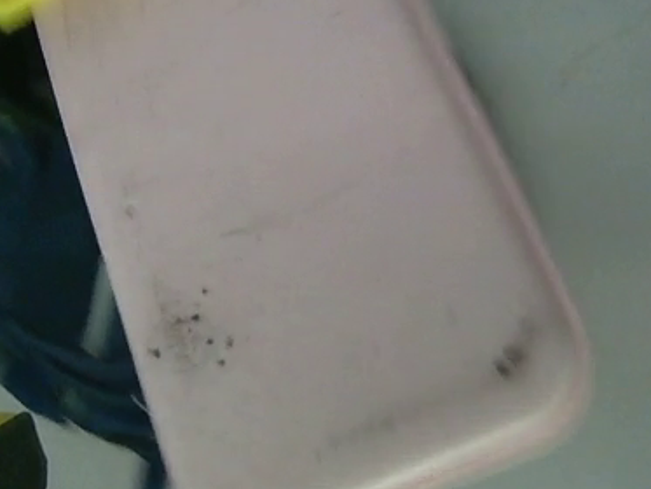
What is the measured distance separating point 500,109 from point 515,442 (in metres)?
0.27

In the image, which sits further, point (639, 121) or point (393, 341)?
point (639, 121)

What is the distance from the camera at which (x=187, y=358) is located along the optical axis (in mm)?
143

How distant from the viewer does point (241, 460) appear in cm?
13.5

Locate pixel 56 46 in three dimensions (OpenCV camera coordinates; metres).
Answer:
(-0.065, -0.048, 0.167)

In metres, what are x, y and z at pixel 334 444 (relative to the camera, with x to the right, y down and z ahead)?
(0.002, 0.037, 0.130)

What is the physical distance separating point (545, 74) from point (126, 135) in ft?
0.84

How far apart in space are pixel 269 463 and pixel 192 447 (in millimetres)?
17

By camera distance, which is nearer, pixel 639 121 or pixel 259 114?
pixel 259 114

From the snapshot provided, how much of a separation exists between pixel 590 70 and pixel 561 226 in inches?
3.22

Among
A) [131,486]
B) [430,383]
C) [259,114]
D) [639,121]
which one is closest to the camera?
[430,383]

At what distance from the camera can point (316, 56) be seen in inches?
5.67

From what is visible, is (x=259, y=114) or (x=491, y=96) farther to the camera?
(x=491, y=96)

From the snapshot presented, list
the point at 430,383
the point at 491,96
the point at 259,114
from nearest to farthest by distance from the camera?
the point at 430,383 < the point at 259,114 < the point at 491,96

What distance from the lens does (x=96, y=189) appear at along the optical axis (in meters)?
0.16

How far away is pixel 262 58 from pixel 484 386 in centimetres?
8.2

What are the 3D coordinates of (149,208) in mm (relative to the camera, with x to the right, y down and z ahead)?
(-38, -8, 151)

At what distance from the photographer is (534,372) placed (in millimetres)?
116

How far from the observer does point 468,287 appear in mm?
125

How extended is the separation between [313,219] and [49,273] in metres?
0.35

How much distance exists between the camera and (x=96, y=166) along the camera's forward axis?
0.16 m

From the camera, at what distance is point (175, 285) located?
0.480ft

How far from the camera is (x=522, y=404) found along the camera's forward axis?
0.12m
